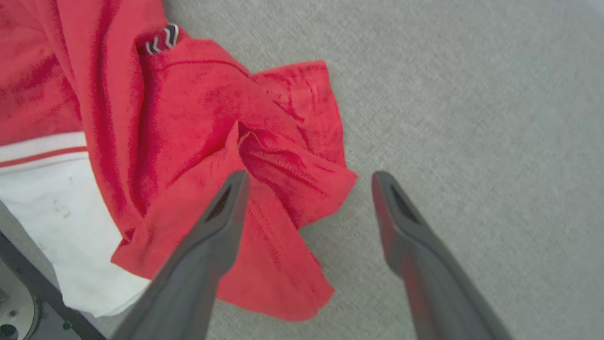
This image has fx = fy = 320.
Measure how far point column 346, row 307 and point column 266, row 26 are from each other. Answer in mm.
~204 millimetres
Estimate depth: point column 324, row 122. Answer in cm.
~21.4 centimetres
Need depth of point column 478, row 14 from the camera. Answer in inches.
~9.9 inches
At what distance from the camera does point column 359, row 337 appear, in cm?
~21.1 centimetres
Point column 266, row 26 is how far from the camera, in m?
~0.219 metres
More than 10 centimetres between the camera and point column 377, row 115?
yes
